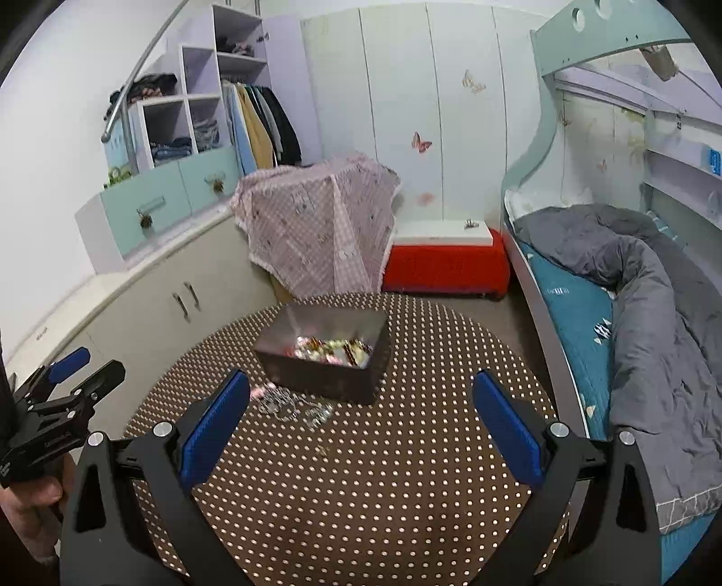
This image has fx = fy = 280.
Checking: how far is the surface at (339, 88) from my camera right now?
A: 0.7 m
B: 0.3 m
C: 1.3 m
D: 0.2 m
C
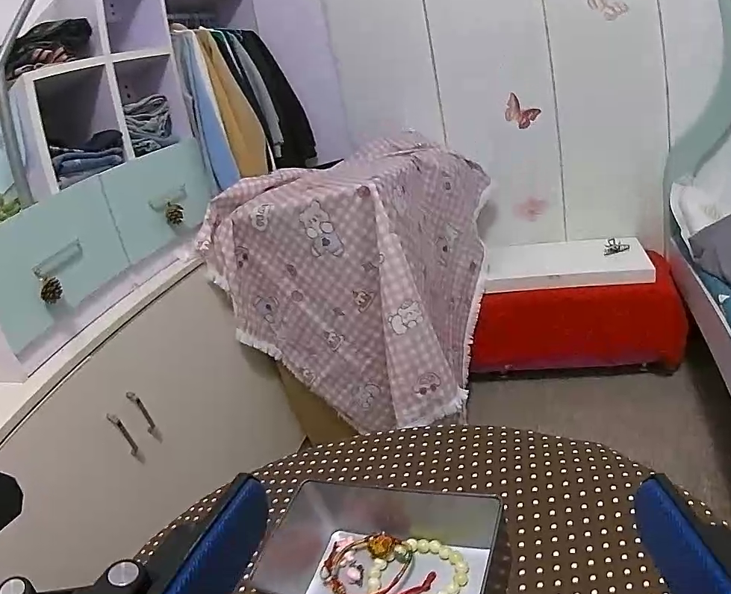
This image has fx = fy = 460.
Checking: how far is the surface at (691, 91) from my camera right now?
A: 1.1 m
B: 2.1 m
A
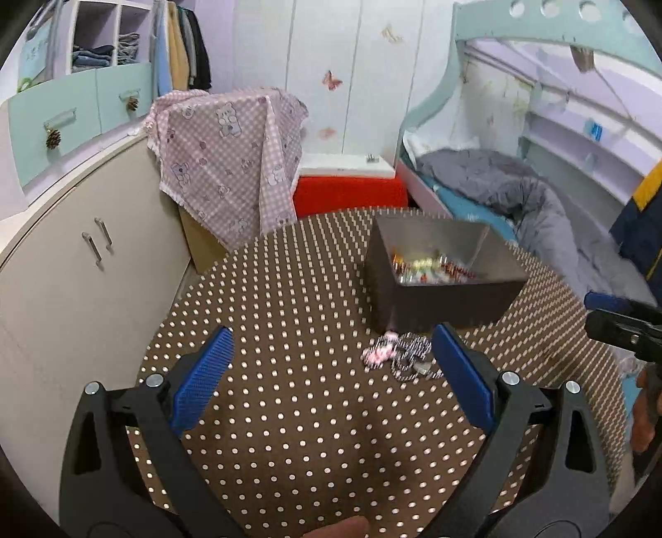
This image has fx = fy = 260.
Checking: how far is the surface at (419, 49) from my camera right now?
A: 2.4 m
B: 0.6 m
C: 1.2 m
C
